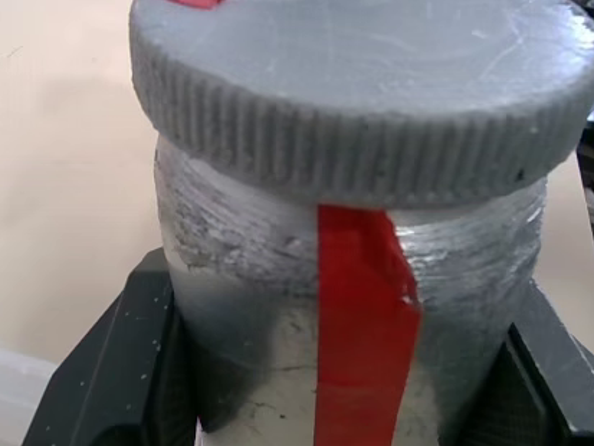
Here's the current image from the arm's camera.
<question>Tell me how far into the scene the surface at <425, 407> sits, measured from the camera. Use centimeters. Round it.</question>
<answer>The camera is 7cm from the surface at <425, 407>.</answer>
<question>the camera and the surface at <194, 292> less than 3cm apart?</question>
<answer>No.</answer>
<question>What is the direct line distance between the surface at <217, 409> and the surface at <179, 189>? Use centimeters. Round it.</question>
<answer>Straight line: 3cm.</answer>
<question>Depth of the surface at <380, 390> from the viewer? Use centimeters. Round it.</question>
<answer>It's roughly 6cm from the lens.</answer>
